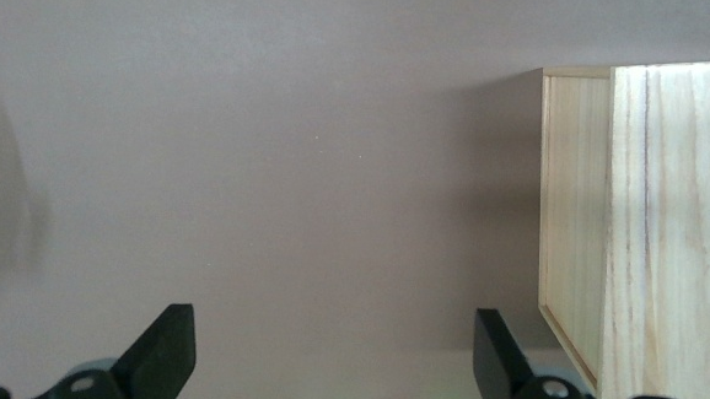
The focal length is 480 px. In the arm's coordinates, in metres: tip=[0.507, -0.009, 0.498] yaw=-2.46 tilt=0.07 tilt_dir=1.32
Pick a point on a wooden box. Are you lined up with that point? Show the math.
Wooden box: at (646, 279)
Going straight down, the gripper lands at: (379, 153)
Error right in the picture ≈ 0.263 m
Error up in the picture ≈ -0.099 m
Picture right, in the arm's axes = (cos(yaw), sin(yaw)) = (cos(-2.46), sin(-2.46)) = (-0.777, -0.630)
Picture up, in the arm's axes = (-sin(yaw), cos(yaw)) = (0.630, -0.777)
Move = error right × picture right + error up × picture up = 0.263 × (-0.777, -0.630) + (-0.099) × (0.630, -0.777) = (-0.267, -0.089) m
Goal = tip + move = (0.507, -0.009) + (-0.267, -0.089) = (0.240, -0.098) m
Length of the move = √((-0.267)² + (-0.089)²) = 0.281 m
Lined up (within 0.02 m)? 0.281 ≥ 0.02, so no
